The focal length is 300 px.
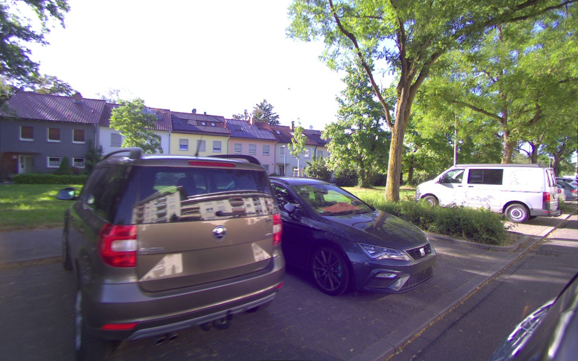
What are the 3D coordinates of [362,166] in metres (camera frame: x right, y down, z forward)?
(7.82, -1.03, 30.41)

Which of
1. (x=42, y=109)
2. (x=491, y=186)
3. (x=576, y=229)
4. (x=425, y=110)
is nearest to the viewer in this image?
(x=576, y=229)

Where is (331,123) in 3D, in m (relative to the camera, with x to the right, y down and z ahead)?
(4.53, -5.09, 29.32)

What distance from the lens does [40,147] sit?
3010 cm

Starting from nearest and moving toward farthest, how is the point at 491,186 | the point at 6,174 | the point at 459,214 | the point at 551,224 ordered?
the point at 459,214 → the point at 551,224 → the point at 491,186 → the point at 6,174

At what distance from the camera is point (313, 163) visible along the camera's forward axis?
34.9 meters

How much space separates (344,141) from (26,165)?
106ft

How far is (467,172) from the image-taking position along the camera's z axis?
11677mm

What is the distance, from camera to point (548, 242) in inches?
284

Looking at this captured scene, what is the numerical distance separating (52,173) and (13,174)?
3.78 metres

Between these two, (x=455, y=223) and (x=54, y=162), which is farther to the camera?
(x=54, y=162)

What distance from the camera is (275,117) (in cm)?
7344

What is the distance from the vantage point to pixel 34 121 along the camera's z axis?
29.8 meters

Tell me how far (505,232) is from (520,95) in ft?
38.5

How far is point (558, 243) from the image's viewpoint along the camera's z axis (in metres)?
6.98

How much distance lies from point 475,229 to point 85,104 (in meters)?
39.6

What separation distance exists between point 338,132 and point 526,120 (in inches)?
622

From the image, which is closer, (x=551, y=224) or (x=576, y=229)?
(x=576, y=229)

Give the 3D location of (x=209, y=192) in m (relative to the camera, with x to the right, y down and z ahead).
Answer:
(-0.59, 0.12, 2.36)

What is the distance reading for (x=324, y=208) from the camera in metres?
4.57

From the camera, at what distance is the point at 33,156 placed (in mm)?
30757

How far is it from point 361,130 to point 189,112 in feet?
85.3

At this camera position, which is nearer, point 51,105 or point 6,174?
point 6,174
